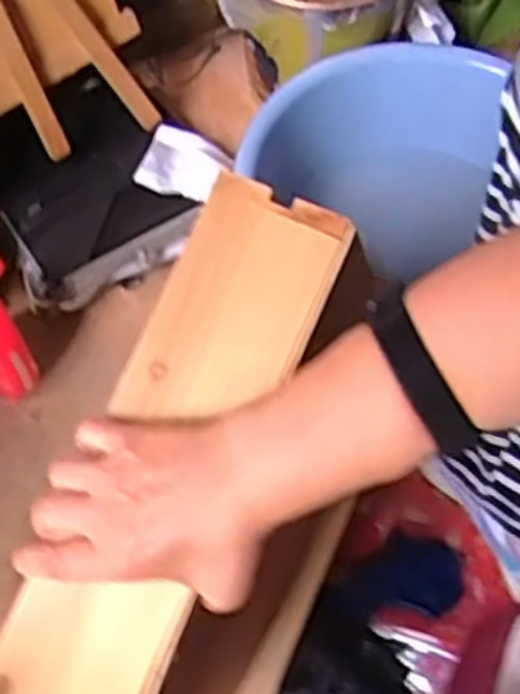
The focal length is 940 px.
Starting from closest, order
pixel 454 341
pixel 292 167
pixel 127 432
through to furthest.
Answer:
pixel 454 341 → pixel 127 432 → pixel 292 167

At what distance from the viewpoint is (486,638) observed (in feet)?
1.884

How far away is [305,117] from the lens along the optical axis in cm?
97.7

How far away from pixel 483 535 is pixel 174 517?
42.9cm

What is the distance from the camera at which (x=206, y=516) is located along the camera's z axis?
0.471 metres

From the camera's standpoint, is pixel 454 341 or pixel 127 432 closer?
pixel 454 341

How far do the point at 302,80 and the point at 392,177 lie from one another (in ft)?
0.532

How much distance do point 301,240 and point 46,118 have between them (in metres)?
0.538

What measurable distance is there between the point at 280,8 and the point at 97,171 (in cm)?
25.6

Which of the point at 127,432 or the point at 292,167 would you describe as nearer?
the point at 127,432

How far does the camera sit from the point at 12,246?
1002 millimetres

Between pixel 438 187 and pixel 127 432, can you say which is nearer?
pixel 127 432

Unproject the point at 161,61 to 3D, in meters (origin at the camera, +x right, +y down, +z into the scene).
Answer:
(-0.129, -0.372, 1.185)

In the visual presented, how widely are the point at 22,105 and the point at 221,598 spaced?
2.069ft

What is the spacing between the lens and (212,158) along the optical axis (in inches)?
40.72

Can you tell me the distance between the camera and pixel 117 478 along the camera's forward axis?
0.493 meters

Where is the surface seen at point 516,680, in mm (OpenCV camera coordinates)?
(141, 181, 546)

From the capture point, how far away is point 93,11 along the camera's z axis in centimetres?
95.7

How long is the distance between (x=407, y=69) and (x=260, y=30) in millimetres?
164

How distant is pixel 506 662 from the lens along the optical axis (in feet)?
1.805

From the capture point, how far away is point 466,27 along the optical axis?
3.834ft

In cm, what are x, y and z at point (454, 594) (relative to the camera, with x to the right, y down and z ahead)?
(16.7, 21.0, 84.3)

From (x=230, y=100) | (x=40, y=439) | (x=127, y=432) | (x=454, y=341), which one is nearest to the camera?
(x=454, y=341)
